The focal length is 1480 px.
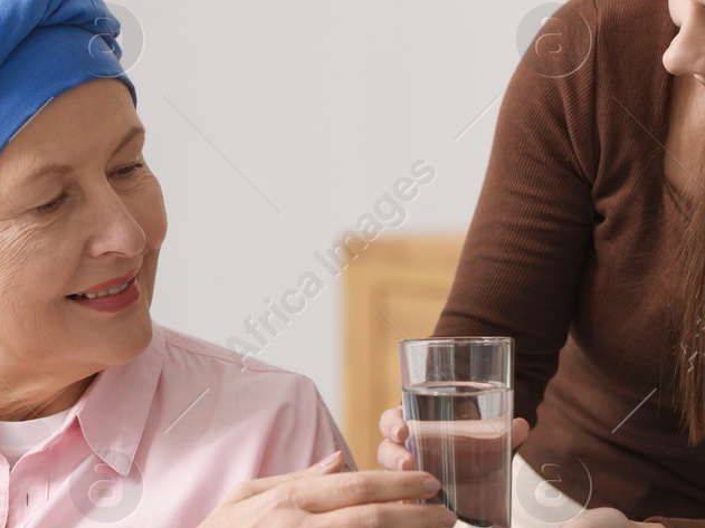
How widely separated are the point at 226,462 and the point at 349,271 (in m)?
1.87

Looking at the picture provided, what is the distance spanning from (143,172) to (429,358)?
1.23 ft

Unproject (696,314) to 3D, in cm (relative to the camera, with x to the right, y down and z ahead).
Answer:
(35, 5, 153)

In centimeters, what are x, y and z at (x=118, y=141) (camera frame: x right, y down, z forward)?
(-21, -11, 134)

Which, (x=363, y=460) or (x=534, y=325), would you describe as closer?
(x=534, y=325)

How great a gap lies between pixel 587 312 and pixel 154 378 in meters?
0.51

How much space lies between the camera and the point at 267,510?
1.07m

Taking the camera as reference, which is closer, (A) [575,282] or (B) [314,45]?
(A) [575,282]

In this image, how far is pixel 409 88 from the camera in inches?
148

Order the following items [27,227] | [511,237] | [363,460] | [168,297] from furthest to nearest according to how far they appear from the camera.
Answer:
[168,297] > [363,460] > [511,237] > [27,227]

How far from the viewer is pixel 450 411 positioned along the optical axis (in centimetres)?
115

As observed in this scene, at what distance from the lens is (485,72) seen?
3691mm

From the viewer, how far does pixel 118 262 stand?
4.34ft

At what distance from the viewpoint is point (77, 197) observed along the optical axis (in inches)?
52.1

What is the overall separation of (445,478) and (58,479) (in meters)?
0.41

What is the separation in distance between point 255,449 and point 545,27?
572mm

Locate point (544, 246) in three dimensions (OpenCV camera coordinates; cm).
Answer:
(20, -2, 158)

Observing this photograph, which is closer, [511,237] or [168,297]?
[511,237]

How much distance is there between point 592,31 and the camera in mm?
1566

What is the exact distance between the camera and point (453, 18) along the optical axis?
3717 millimetres

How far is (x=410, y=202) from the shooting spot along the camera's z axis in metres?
3.75

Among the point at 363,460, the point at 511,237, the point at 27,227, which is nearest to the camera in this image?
the point at 27,227

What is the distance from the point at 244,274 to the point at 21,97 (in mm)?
2686
